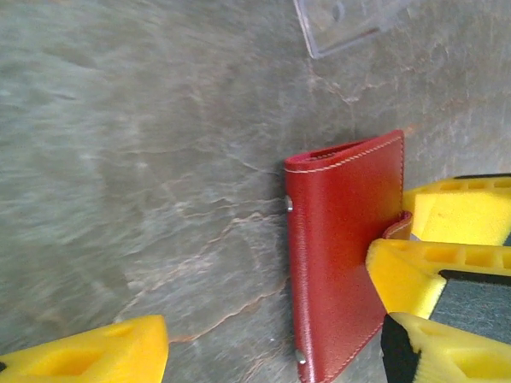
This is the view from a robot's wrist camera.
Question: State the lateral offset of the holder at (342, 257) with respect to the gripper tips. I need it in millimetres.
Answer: right 28

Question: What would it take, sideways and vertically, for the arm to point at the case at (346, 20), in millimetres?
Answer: right 29, up 81

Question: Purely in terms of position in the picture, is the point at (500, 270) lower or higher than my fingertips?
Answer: higher

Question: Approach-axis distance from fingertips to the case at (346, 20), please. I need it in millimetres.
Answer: 87

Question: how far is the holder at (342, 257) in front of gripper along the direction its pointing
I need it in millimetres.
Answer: 47

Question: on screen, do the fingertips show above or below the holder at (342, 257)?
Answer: below

